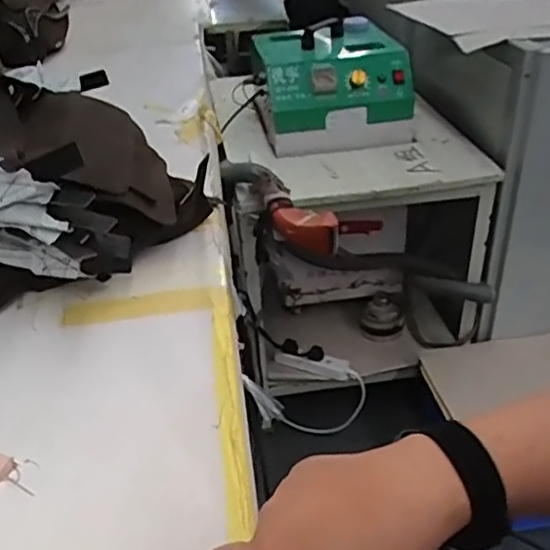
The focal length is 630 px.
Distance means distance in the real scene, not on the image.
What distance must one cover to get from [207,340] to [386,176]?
71.6cm

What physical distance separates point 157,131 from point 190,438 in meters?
0.697

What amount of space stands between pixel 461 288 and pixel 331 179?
368 mm

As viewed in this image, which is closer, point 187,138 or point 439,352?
point 187,138

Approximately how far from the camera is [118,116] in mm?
809

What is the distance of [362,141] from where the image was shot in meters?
1.309

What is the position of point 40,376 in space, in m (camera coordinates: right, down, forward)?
(-0.217, 0.094, 0.580)

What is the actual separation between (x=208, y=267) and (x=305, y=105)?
2.138 ft

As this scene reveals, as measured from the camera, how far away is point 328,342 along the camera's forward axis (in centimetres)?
154.6

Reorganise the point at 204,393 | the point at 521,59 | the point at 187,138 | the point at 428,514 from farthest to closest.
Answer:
the point at 521,59, the point at 187,138, the point at 204,393, the point at 428,514

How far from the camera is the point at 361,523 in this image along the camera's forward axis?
315mm

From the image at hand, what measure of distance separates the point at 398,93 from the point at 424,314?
1.951 feet

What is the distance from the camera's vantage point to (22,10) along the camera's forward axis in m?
1.442

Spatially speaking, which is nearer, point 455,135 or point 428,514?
point 428,514

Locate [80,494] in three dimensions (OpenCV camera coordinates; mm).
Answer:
(-147, 166, 473)

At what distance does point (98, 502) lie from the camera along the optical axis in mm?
467

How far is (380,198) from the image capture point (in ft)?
3.907

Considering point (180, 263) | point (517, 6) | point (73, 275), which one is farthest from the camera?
point (517, 6)

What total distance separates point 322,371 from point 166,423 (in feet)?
2.969

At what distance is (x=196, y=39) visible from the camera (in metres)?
1.625

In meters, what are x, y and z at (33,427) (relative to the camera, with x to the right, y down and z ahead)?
(-0.203, 0.128, 0.527)

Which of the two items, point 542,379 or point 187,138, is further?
point 542,379

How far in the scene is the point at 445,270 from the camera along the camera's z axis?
1426 mm
